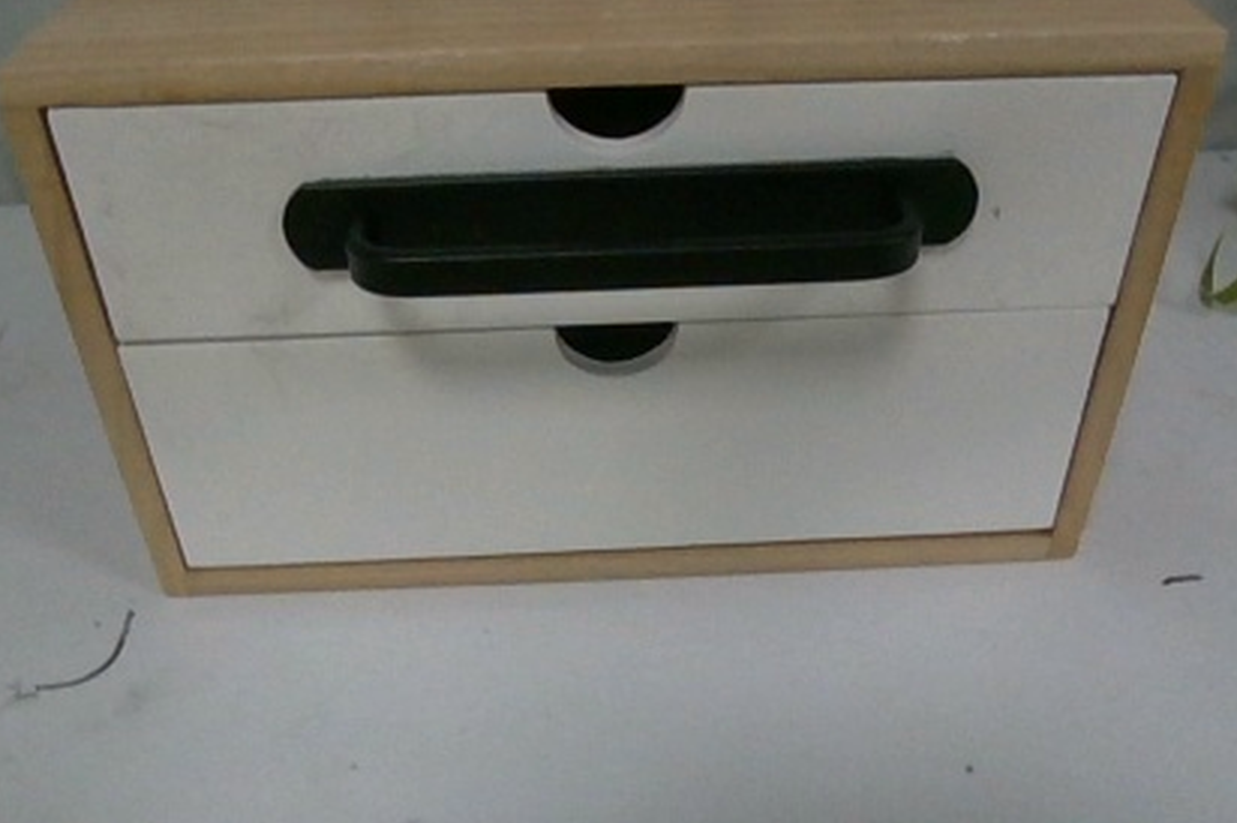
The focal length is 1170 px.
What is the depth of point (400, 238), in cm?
34.1
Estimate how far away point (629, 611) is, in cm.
43.0
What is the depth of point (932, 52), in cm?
33.2
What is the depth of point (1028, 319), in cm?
35.6
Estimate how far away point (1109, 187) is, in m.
0.347
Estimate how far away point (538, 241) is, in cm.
33.5
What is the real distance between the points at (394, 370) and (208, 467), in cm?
8.2
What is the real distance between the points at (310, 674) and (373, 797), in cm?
5.2
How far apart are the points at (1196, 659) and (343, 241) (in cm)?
34.3
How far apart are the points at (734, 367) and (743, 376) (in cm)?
0.5
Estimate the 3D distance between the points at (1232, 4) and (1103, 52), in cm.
34.4
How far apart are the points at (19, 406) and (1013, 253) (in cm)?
44.2
